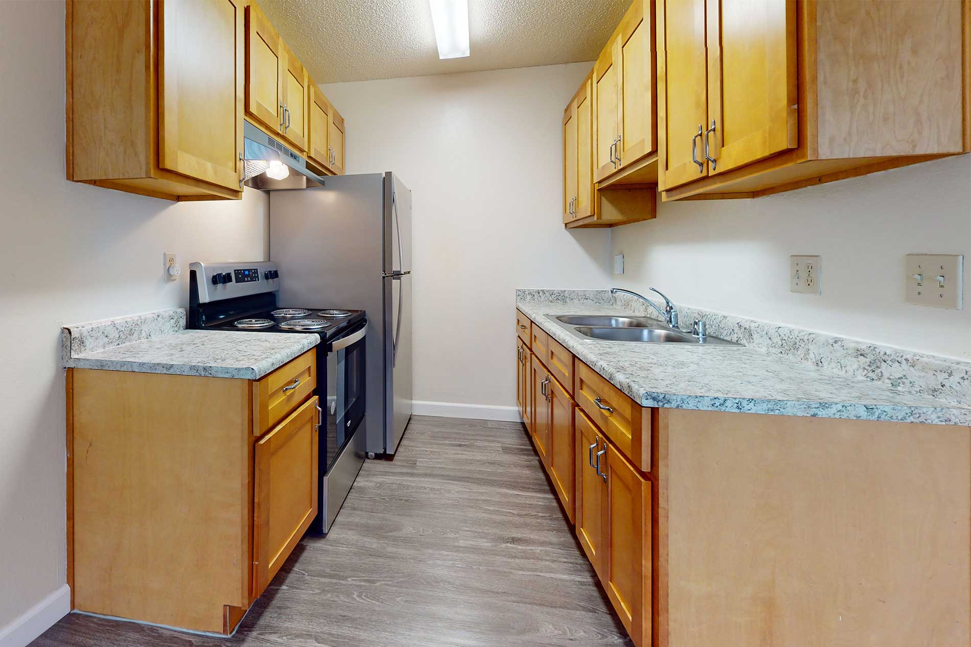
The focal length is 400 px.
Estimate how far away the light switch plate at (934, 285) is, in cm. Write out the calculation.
Edges: (905, 282), (962, 282)
Real size ≈ 13.1 cm
Apparent size = 962 − 905 = 57 px
Distance = focal length × real size ÷ apparent size = 400 × 13.1 ÷ 57 = 91.9 cm
